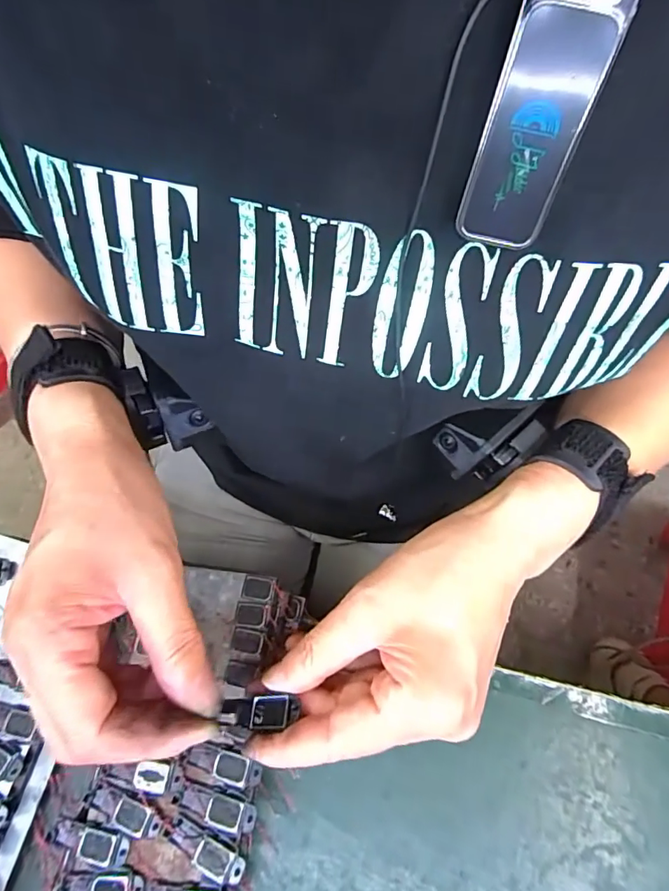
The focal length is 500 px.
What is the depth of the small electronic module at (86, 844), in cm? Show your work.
Edges: (52, 836), (127, 857)
Real span ≈ 3.6 cm
Span in the image = √((127 - 52)² + (857 - 836)²) = 78 px
Distance = focal length × real span / span in the image = 500 × 3.6 / 78 = 23.1 cm
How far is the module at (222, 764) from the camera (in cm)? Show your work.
Edges: (183, 757), (260, 779)
Real span ≈ 3.8 cm
Span in the image = √((260 - 183)² + (779 - 757)²) = 80 px
Distance = focal length × real span / span in the image = 500 × 3.8 / 80 = 23.8 cm
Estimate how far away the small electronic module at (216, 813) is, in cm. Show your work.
Edges: (179, 799), (254, 826)
Real span ≈ 3.7 cm
Span in the image = √((254 - 179)² + (826 - 799)²) = 80 px
Distance = focal length × real span / span in the image = 500 × 3.7 / 80 = 23.1 cm
